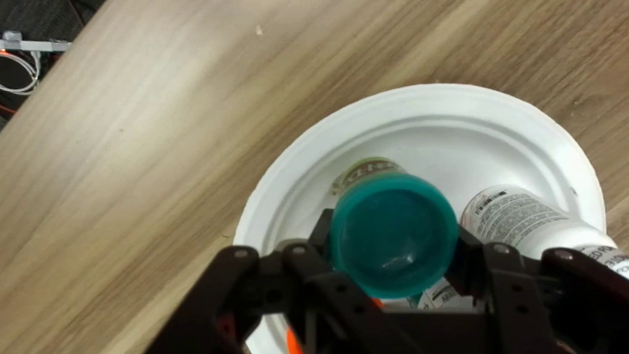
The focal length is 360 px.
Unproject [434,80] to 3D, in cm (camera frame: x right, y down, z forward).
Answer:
(6.3, -5.3, 19.3)

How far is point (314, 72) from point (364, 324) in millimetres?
138

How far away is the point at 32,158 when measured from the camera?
0.625 ft

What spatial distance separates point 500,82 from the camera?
0.196 m

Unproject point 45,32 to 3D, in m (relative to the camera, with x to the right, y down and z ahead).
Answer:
(-0.845, -0.459, 1.128)

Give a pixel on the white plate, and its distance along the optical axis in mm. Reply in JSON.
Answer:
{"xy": [443, 103], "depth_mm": 181}

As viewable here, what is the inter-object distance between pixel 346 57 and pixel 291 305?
4.99 inches

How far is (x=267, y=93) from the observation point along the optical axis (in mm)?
189

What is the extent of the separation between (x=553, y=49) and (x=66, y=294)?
1.018 feet

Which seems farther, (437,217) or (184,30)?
(184,30)

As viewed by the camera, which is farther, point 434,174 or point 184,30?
point 434,174

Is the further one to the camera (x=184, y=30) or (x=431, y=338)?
(x=184, y=30)

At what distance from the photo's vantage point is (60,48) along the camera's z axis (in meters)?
1.122

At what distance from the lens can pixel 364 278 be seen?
154mm

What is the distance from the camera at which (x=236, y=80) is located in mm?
186

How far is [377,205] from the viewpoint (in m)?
0.153

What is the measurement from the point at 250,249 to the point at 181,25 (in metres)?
0.121

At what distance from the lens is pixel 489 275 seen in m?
0.105
